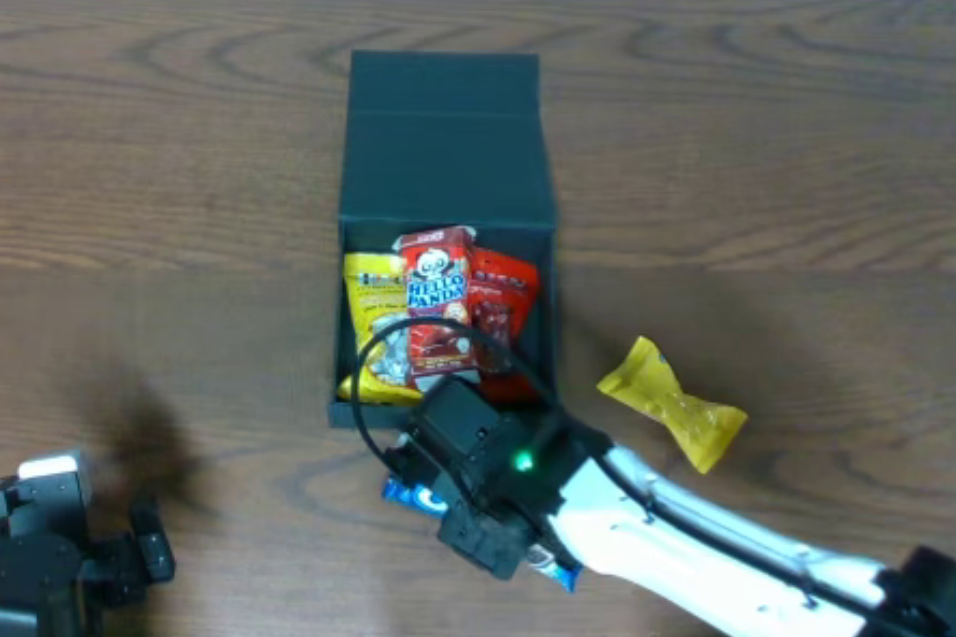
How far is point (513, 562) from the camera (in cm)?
76.0
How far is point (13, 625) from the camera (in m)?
0.564
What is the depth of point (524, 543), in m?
0.600
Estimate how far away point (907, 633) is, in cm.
46.0
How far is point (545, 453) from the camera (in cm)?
60.5
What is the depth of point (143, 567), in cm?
74.1
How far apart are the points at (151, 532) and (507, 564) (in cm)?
27.2
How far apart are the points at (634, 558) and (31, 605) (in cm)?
34.3
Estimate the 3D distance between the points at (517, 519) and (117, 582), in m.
0.307
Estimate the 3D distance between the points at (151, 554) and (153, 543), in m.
0.011
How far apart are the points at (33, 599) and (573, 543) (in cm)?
31.6
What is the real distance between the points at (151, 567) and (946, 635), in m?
0.515
